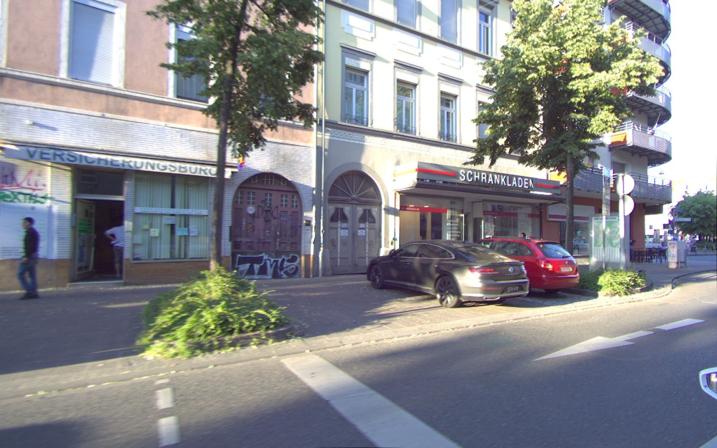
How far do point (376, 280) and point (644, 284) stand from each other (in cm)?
888

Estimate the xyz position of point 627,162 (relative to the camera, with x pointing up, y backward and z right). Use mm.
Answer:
(3996, -23795, 17259)

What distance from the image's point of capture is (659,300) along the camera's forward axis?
30.4 feet

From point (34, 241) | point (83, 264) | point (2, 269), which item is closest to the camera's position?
point (34, 241)

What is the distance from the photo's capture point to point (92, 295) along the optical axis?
8.17 meters

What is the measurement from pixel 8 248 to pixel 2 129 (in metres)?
2.75

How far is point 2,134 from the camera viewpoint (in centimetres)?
890

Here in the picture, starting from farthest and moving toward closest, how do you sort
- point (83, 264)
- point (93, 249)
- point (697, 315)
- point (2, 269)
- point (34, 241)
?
1. point (93, 249)
2. point (83, 264)
3. point (2, 269)
4. point (34, 241)
5. point (697, 315)

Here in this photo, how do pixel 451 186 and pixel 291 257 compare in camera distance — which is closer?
pixel 291 257

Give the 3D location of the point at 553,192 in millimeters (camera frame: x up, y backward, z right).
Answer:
(1791, -20083, 10531)

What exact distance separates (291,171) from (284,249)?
261cm

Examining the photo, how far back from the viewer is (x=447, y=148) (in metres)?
16.3

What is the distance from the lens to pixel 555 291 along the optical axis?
1030 centimetres

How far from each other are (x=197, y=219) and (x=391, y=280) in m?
6.13

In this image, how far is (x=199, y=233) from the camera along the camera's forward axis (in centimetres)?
1119

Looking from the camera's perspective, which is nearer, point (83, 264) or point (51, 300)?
point (51, 300)

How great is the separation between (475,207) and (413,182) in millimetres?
5484

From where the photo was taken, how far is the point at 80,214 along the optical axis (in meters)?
10.3

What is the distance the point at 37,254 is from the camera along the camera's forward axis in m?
8.07

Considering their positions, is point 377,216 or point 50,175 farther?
point 377,216

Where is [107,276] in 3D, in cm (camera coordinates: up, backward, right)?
(-134, -1032, -712)

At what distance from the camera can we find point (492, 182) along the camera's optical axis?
51.2 feet

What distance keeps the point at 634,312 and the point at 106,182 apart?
56.8ft
